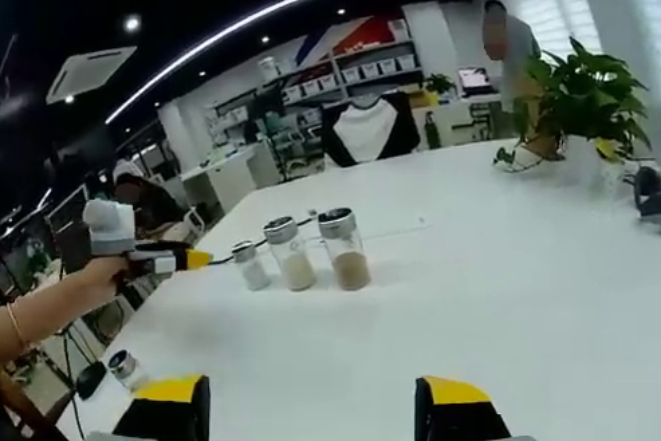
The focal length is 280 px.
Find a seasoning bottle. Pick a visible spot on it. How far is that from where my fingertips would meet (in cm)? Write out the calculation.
Where the fingertips would meet: pixel (335, 367), depth ≈ 12.8 cm
Seasoning bottle: pixel (337, 225), depth ≈ 40.0 cm
Ahead = object depth − fingertip depth = 40.0 − 12.8 = 27.2 cm
Right of the fingertips ≈ 2.5 cm
Down from the fingertips ≈ -9.3 cm
Total distance = √(ahead² + right² + down²) = √(27.2² + 2.5² + (-9.3)²) = 28.9 cm
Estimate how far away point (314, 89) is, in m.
4.454
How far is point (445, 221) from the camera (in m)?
0.527
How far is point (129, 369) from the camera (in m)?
0.323
